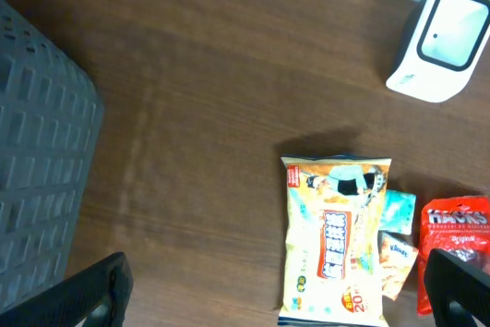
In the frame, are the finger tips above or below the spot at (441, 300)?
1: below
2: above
2
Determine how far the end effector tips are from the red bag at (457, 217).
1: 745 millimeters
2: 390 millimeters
2
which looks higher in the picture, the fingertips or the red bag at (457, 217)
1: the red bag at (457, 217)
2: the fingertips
1
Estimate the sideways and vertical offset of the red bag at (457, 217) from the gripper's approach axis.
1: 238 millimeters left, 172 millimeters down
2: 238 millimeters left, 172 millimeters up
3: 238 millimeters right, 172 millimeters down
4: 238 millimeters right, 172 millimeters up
3
